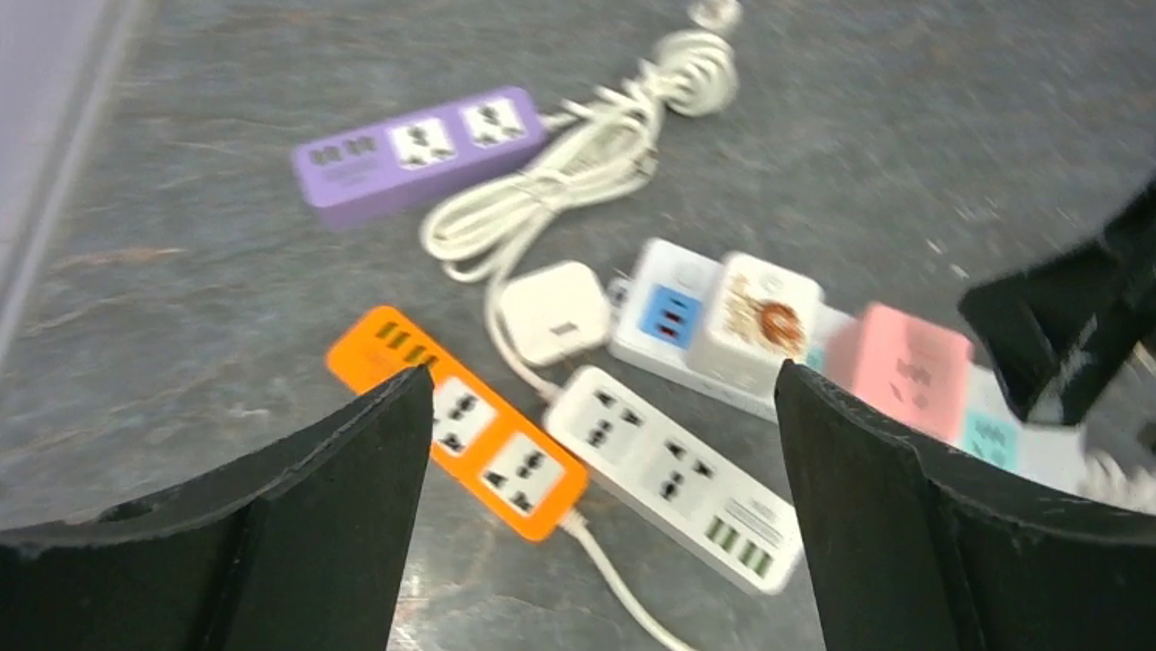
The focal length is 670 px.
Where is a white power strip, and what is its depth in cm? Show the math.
Pixel: (693, 494)
Edges: (558, 397), (794, 567)
Size in pixels = √((794 - 558)² + (567 - 397)²) = 291 px
Real size ≈ 15.9 cm
Distance from the camera = focal length × real size / size in pixels = 670 × 15.9 / 291 = 36.6 cm
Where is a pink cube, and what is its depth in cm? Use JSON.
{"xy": [897, 357], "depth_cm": 35.4}
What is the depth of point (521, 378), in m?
0.413
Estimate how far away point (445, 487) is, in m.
0.383
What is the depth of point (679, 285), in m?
0.418
